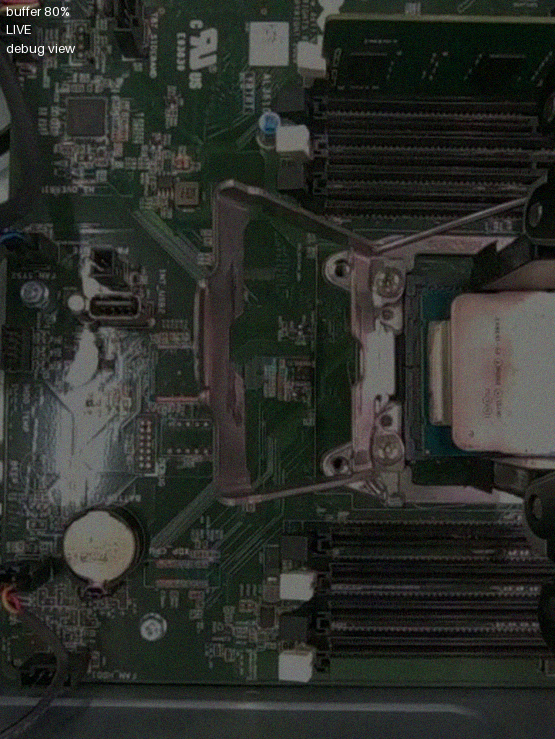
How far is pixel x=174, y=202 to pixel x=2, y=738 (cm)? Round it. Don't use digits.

Fourteen centimetres

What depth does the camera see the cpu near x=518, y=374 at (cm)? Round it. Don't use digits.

Fifteen centimetres

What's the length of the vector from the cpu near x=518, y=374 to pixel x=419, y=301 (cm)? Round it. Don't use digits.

Three centimetres

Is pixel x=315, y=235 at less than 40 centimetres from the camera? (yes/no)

Yes

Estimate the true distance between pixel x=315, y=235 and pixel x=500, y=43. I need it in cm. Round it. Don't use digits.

Six centimetres

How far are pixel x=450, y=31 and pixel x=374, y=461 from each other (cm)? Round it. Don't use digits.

Eleven centimetres

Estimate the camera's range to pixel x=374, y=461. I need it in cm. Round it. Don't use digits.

Fifteen centimetres

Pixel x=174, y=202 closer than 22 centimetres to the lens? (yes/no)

Yes

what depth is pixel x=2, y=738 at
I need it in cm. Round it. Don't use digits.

Twelve centimetres

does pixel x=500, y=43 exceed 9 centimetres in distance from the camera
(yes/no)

Yes

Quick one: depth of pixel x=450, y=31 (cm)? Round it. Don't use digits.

Fourteen centimetres

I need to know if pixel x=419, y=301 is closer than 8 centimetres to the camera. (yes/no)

No

